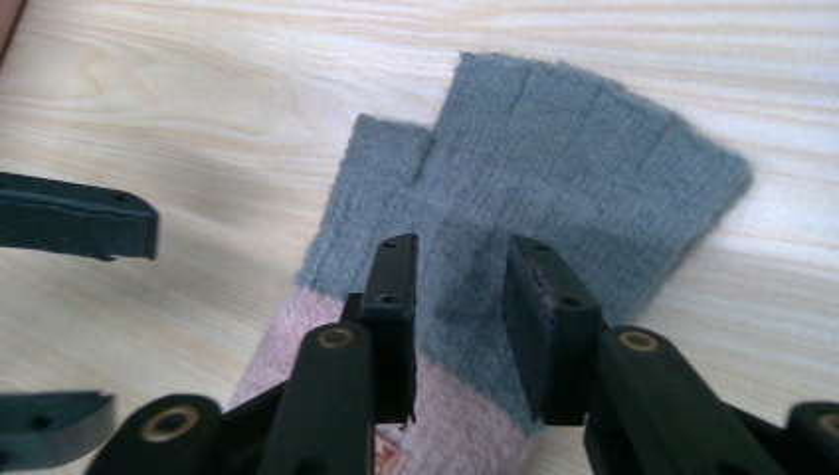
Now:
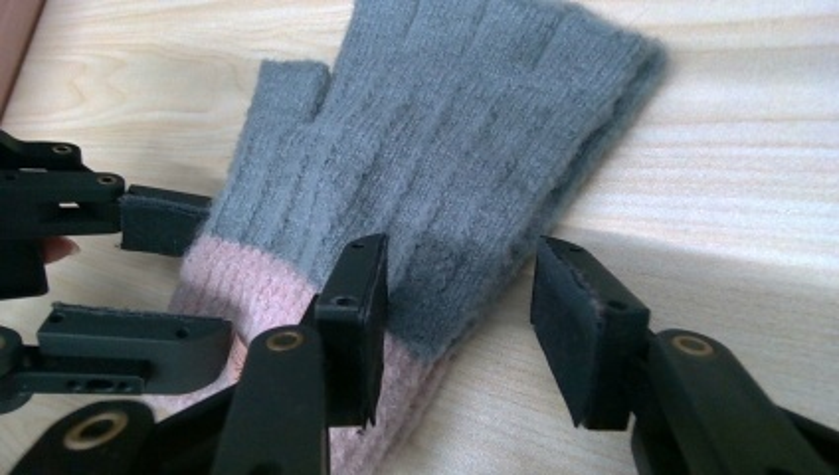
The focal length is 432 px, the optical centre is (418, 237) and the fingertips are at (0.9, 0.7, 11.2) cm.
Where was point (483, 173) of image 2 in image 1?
[592, 267]
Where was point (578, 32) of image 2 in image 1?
[683, 145]
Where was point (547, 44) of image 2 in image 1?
[651, 150]
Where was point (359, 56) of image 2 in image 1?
[462, 127]
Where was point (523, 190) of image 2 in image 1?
[629, 289]
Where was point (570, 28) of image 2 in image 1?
[676, 140]
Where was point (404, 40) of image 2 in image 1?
[509, 119]
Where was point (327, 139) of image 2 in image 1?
[435, 209]
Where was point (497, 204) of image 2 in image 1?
[605, 298]
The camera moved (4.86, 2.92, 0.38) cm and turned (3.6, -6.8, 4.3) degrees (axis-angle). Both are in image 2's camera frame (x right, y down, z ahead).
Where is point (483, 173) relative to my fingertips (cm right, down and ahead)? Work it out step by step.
Same point in image 1: (592, 267)
Lens distortion: small
Without the rotation = (592, 267) rotated by (-3.6, 6.8, -4.3) degrees = (659, 281)
Disparity in x = 659 − 483 = 176 px
Pixels from centre = 659 − 418 = 241 px
Depth = (focal length × move right − pixels from centre × move ahead) / disparity = (432 × 4.86 − 241 × 0.38) / 176 = (2099.52 − 91.58) / 176 = 2007.94 / 176 = 11.4 cm
Right of the camera = (x − centre x) × depth / focal length = (483 − 418) × 11.4 / 432 = 1.7 cm
Down from the camera = (y − centre y) × depth / focal length = (173 − 237) × 11.4 / 432 = -1.7 cm
Offset = (right, down, depth) − fingertips = (1.7, -1.7, 11.4) − (0.9, 0.7, 11.2) = (0.8, -2.4, 0.2) cm
Between the fingers? no
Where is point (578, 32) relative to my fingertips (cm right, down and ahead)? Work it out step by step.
Same point in image 1: (683, 145)
Lens distortion: small
Without the rotation = (683, 145) rotated by (-3.6, 6.8, -4.3) degrees = (748, 144)
Disparity in x = 748 − 578 = 170 px
Pixels from centre = 748 − 418 = 330 px
Depth = (focal length × move right − pixels from centre × move ahead) / disparity = (432 × 4.86 − 330 × 0.38) / 170 = (2099.52 − 125.4) / 170 = 1974.12 / 170 = 11.6 cm
Right of the camera = (x − centre x) × depth / focal length = (578 − 418) × 11.6 / 432 = 4.3 cm
Down from the camera = (y − centre y) × depth / focal length = (32 − 237) × 11.6 / 432 = -5.5 cm
Offset = (right, down, depth) − fingertips = (4.3, -5.5, 11.6) − (0.9, 0.7, 11.2) = (3.4, -6.2, 0.4) cm
Between the fingers? no
